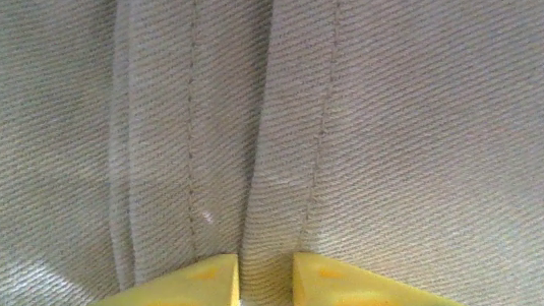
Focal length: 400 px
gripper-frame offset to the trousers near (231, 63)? 0.3 in left, 1.8 in up, 0.6 in forward
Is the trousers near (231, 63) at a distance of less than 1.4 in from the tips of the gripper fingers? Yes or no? no
